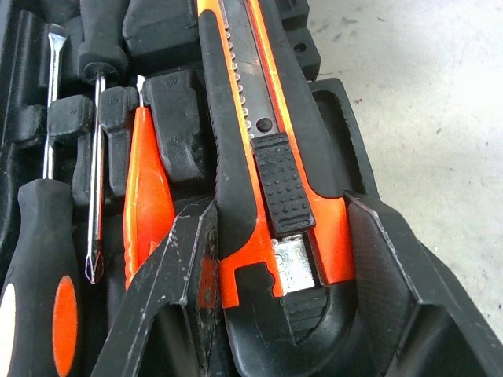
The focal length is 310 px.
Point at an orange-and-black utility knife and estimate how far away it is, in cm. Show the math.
Location: (259, 150)
Edges: (216, 190), (337, 180)
Apparent size = sqrt((337 - 216)^2 + (190 - 180)^2) = 121 px
Real size: about 3.5 cm
Depth = focal length * real size / apparent size = 310 * 3.5 / 121 = 9.0 cm
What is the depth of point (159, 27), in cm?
14.6
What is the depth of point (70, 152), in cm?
13.4
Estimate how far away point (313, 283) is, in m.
0.08
